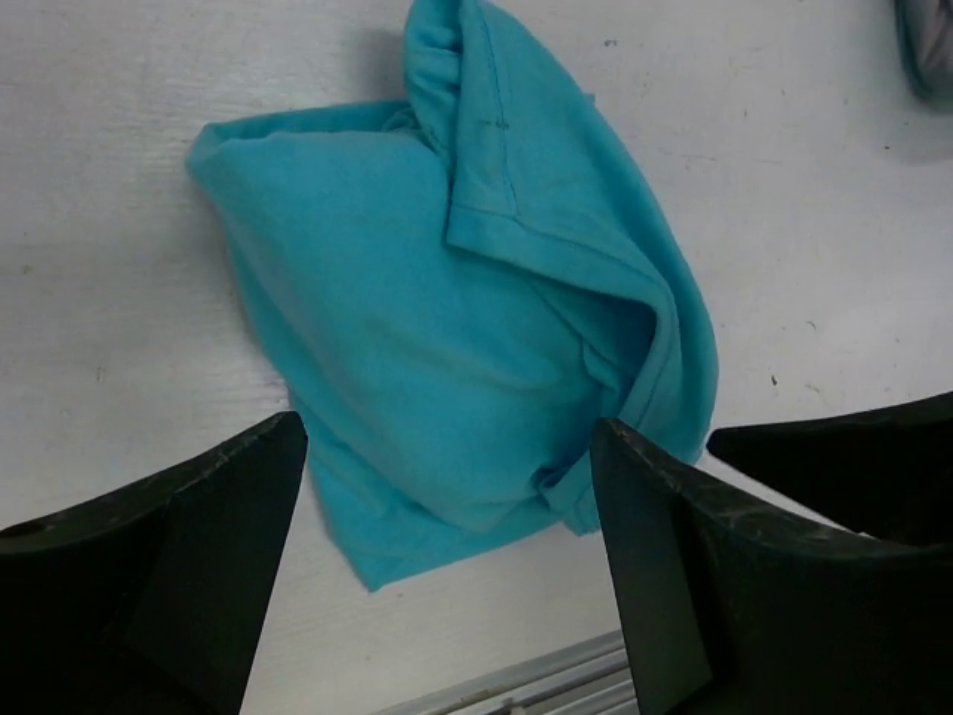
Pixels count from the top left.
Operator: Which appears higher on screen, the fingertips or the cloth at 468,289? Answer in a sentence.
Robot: In the photo, the cloth at 468,289 appears higher than the fingertips.
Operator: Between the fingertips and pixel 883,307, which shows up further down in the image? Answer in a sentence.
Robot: In the image, the fingertips appear further down.
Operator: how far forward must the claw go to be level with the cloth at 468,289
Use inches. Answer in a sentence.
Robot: The fingertips would draw even with the cloth at 468,289 after a forward move of 3.7 in.
